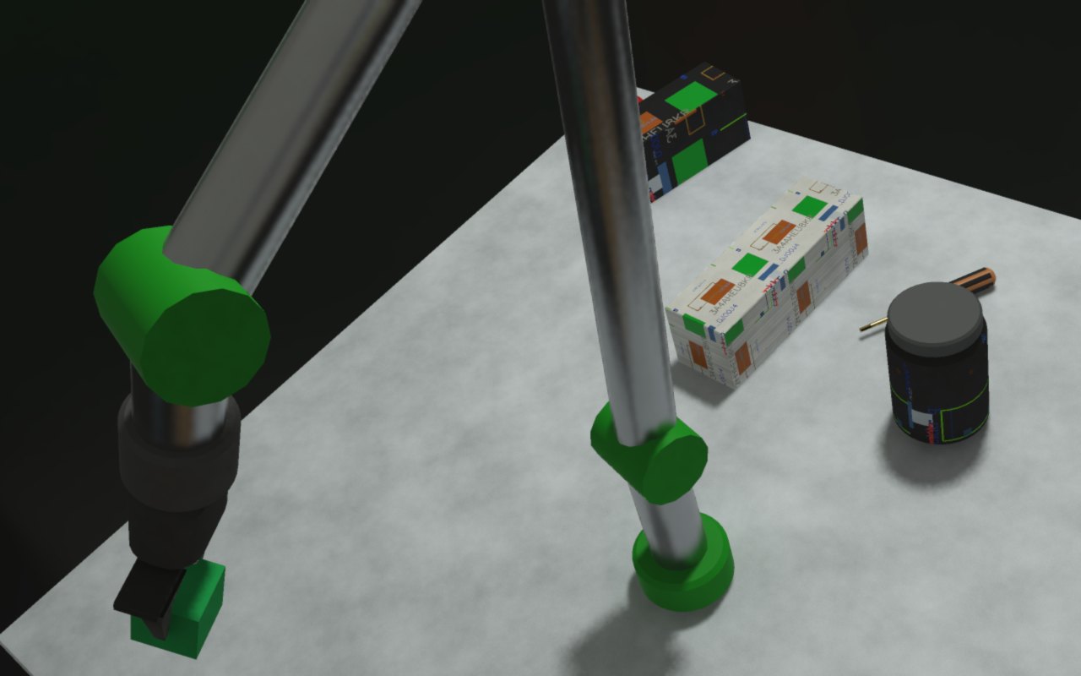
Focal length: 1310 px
Question: How far back from the lens is the jar at x=937, y=362? Measure in m.
Answer: The camera is 0.97 m from the jar at x=937, y=362.

Question: Please determine how far apart the surface at x=444, y=324 and the jar at x=937, y=362 are. Measure in m.
Answer: Somewhere around 0.50 m.

Question: Let me know the depth of the box at x=691, y=126. Measure in m.
Answer: Maybe 1.31 m.

Question: Compute the depth of the surface at x=964, y=492 in camera coordinates. Measure in m.
Answer: Roughly 1.00 m.

Question: Is the surface at x=1052, y=115 more remote from the camera than the surface at x=444, y=324? Write 1 for yes and 0 for no.
Answer: 1

Question: Which object, the surface at x=374, y=213 or the surface at x=13, y=61, has more distance to the camera?
Answer: The surface at x=13, y=61 is deeper.

